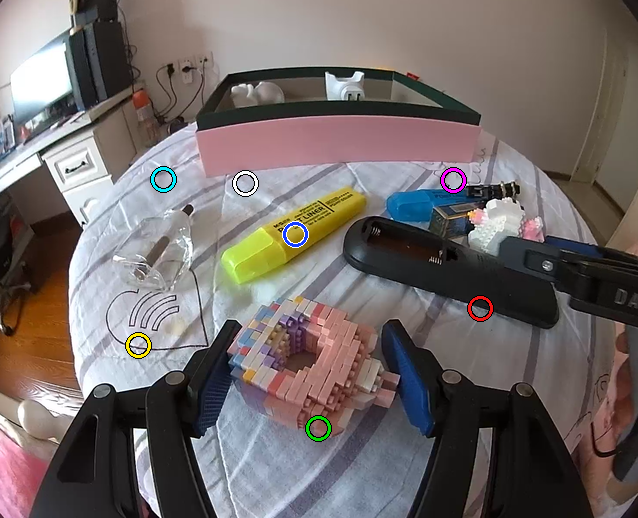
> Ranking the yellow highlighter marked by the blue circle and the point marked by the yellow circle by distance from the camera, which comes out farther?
the yellow highlighter marked by the blue circle
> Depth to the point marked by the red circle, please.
0.130 m
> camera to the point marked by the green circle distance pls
0.076 m
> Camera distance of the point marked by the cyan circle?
0.211 m
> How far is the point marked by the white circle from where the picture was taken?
0.205 m
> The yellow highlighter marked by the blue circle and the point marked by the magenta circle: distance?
0.169 m
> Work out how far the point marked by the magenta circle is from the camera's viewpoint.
0.222 m
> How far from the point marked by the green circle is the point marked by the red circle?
0.109 m
